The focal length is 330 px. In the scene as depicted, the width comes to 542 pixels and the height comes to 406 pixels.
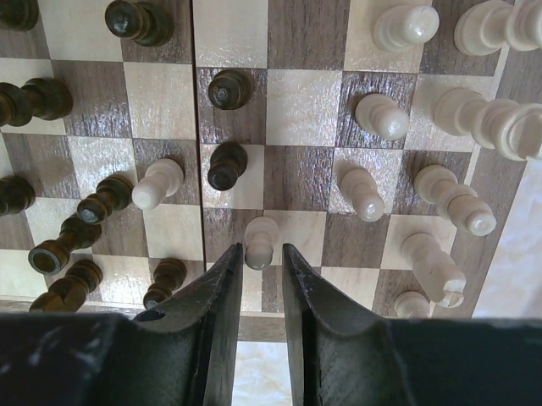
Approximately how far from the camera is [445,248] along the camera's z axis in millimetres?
162

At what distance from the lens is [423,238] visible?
6.04 inches

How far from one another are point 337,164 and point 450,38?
6.3 centimetres

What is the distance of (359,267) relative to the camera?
0.168 metres

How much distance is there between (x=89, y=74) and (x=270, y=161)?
8.2 centimetres

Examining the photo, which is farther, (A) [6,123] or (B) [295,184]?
(B) [295,184]

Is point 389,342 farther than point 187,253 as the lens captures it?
No

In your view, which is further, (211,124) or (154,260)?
(154,260)

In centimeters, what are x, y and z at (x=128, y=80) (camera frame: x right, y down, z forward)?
(-5.8, -5.1, 13.4)

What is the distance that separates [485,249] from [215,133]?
14.1cm

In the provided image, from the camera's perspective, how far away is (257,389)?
24.4 centimetres

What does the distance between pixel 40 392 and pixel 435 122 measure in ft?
0.483

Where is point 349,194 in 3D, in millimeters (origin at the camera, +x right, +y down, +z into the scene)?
(33, -5, 140)

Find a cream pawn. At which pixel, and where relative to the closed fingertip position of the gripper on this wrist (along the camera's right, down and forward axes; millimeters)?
(258,241), offset (-2, -5, -5)

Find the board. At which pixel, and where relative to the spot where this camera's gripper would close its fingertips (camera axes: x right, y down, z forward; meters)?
[305,106], offset (0.018, -0.061, -0.013)

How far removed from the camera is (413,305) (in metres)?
0.166

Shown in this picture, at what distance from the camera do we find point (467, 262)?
0.165m

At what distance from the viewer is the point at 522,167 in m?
0.145

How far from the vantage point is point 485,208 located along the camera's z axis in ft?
0.366
